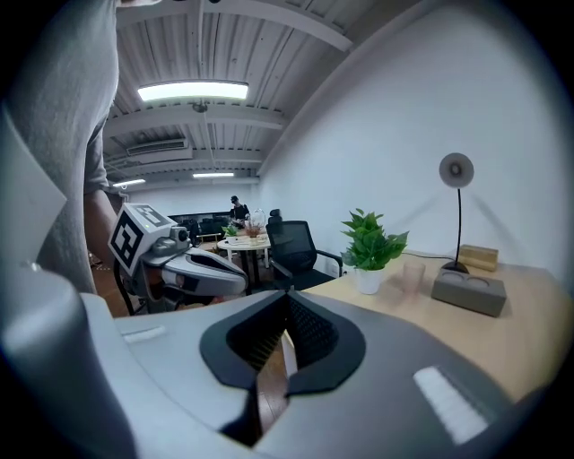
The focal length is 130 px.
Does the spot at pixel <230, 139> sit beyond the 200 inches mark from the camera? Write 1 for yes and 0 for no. 0
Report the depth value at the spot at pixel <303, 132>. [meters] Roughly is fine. roughly 1.79 meters
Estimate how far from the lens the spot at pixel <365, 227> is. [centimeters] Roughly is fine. roughly 42 centimeters
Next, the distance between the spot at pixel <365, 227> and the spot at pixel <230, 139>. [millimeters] roughly 3558 millimeters
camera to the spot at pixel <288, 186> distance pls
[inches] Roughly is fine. roughly 97 inches
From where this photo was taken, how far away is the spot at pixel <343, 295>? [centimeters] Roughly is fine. roughly 41 centimeters
